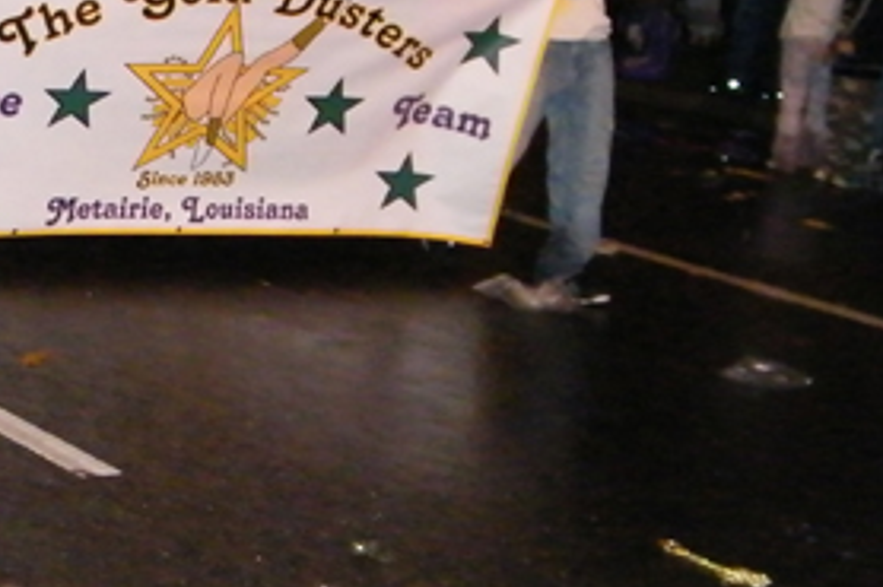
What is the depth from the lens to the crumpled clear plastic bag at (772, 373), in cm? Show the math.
Edge pixels: (721, 370), (813, 381)
Real size across the view ≈ 29.7 cm
Apparent size = sqrt((813 - 721)^2 + (381 - 370)^2) = 93 px
Focal length ≈ 2430 px
Depth = focal length * real size / apparent size = 2430 * 29.7 / 93 = 776.0 cm
